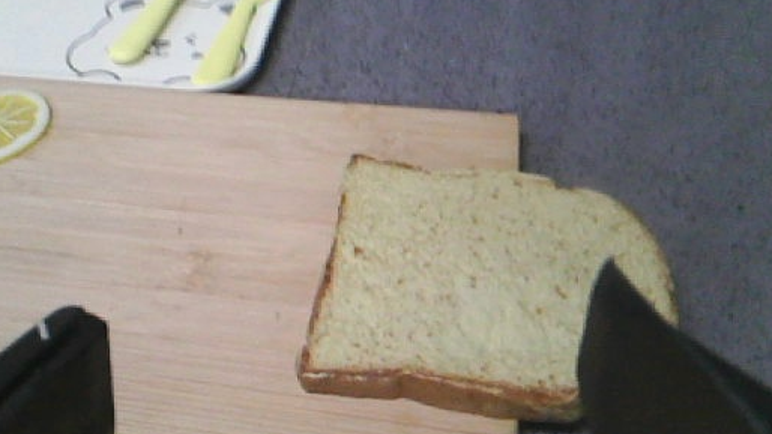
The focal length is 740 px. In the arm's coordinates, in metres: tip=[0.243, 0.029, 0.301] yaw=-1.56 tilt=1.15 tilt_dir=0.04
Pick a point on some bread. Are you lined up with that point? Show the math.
Bread: at (461, 272)
Spot straight below the gripper: below the image
Offset right in the image ≈ 0.039 m
Offset up in the image ≈ 0.125 m
Image right, in the arm's axes = (cos(yaw), sin(yaw)) = (cos(-1.56), sin(-1.56)) = (0.011, -1.000)
Image up, in the arm's axes = (-sin(yaw), cos(yaw)) = (1.000, 0.011)
Move = offset right × image right + offset up × image up = 0.039 × (0.011, -1.000) + 0.125 × (1.000, 0.011) = (0.125, -0.038) m
Goal = tip + move = (0.243, 0.029) + (0.125, -0.038) = (0.368, -0.009) m
Distance to move = √(0.125² + (-0.038)²) = 0.131 m
Lined up (within 0.02 m)? 0.131 ≥ 0.02, so no
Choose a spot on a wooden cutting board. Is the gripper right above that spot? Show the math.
Wooden cutting board: at (168, 212)
Spot straight below the gripper: below the image
Offset right in the image ≈ -0.096 m
Offset up in the image ≈ 0.176 m
Image right, in the arm's axes = (cos(yaw), sin(yaw)) = (cos(-1.56), sin(-1.56)) = (0.011, -1.000)
Image up, in the arm's axes = (-sin(yaw), cos(yaw)) = (1.000, 0.011)
Move = offset right × image right + offset up × image up = -0.096 × (0.011, -1.000) + 0.176 × (1.000, 0.011) = (0.175, 0.098) m
Goal = tip + move = (0.243, 0.029) + (0.175, 0.098) = (0.418, 0.127) m
Distance to move = √(0.175² + 0.098²) = 0.201 m
Lined up (within 0.02 m)? 0.201 ≥ 0.02, so no
